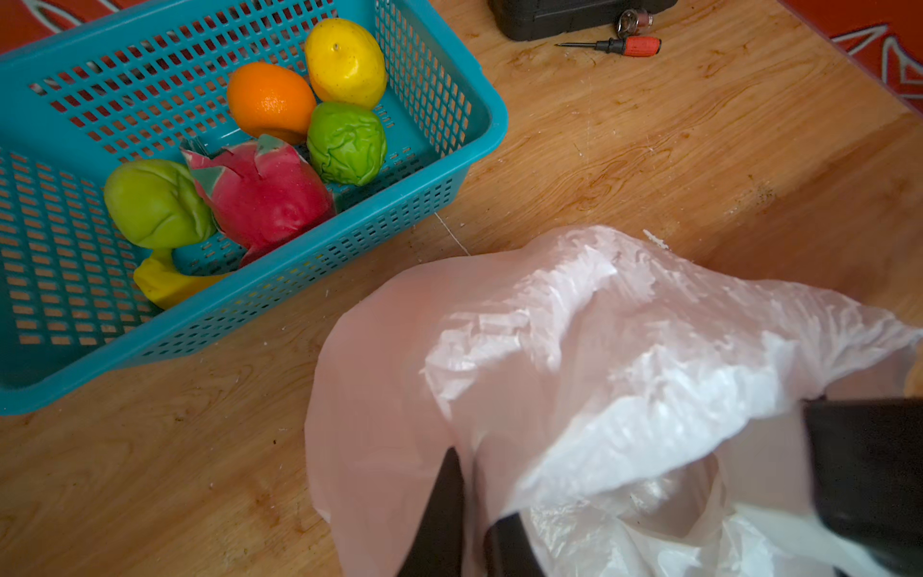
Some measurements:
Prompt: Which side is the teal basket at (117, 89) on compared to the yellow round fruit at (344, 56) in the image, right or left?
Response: Left.

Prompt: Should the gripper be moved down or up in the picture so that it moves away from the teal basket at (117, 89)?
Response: Down.

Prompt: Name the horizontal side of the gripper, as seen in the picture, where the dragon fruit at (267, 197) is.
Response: Left.

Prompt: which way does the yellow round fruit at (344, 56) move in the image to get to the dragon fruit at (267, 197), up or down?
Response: Down.

